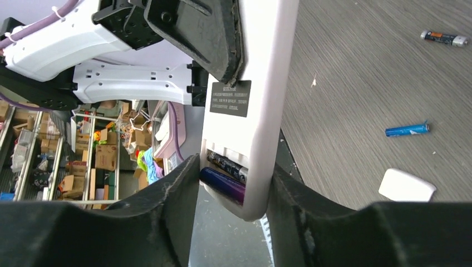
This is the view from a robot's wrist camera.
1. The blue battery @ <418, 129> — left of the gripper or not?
Nope
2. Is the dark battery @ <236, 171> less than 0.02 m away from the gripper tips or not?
Nope
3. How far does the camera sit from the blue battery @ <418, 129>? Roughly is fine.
0.26 m
